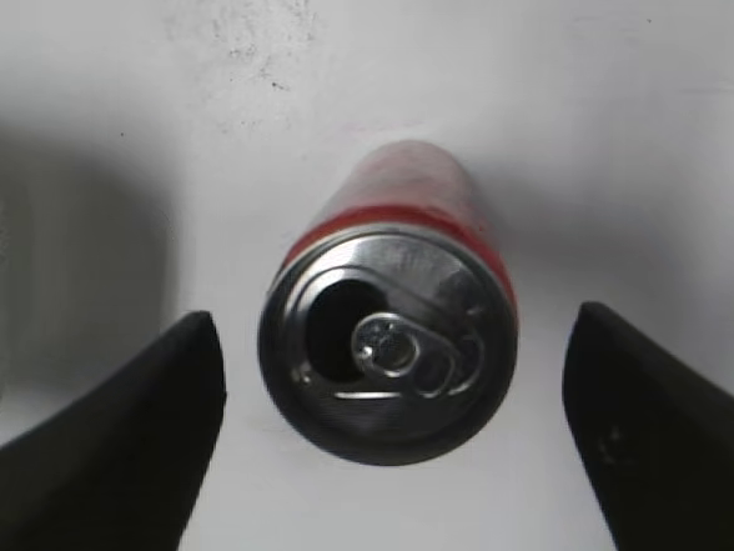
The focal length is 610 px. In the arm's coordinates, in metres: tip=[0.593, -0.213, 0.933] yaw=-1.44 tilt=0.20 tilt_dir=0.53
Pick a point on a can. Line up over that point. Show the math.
Can: at (390, 351)
Where the gripper would land: (397, 346)
Error right in the picture ≈ -0.002 m
Error up in the picture ≈ -0.001 m
Picture right, in the arm's axes = (cos(yaw), sin(yaw)) = (cos(-1.44), sin(-1.44)) = (0.130, -0.991)
Picture up, in the arm's axes = (-sin(yaw), cos(yaw)) = (0.991, 0.130)
Move = error right * picture right + error up * picture up = -0.002 * (0.130, -0.991) + (-0.001) * (0.991, 0.130) = (-0.001, 0.002) m
Goal = tip + move = (0.593, -0.213) + (-0.001, 0.002) = (0.592, -0.211) m
Distance to move = sqrt((-0.001)^2 + 0.002^2) = 0.002 m
Lined up before the move (within 0.02 m)? 0.002 < 0.02, so yes
